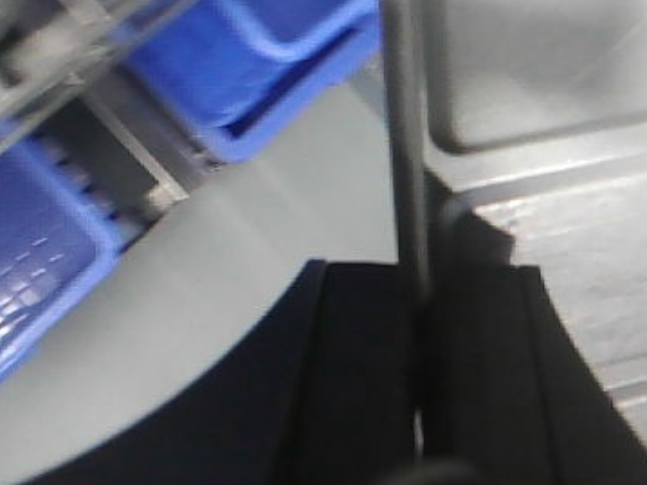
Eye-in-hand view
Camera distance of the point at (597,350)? 159 millimeters
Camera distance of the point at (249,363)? 89 millimeters
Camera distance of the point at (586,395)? 85 millimeters
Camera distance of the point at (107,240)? 730 millimeters
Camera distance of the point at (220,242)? 1019 millimeters
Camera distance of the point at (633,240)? 144 millimeters
